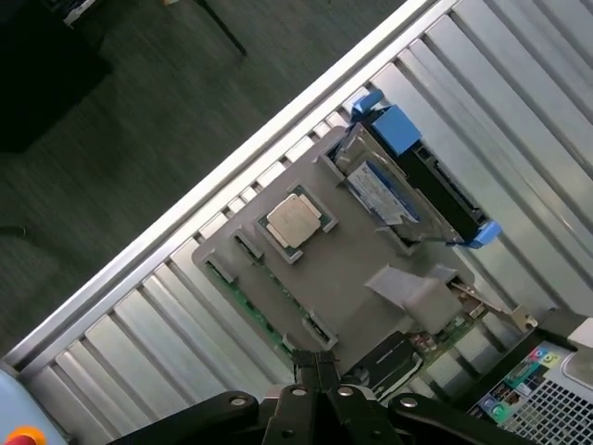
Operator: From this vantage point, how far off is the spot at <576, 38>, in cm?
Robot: 38.9 centimetres
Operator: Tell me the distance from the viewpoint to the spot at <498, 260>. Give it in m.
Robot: 0.384 metres
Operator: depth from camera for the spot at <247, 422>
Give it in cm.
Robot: 9.7 centimetres
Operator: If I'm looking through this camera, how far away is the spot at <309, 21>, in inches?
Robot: 49.6 inches
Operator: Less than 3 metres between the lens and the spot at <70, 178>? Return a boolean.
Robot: true
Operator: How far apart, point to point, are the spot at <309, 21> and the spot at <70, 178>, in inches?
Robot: 38.4 inches
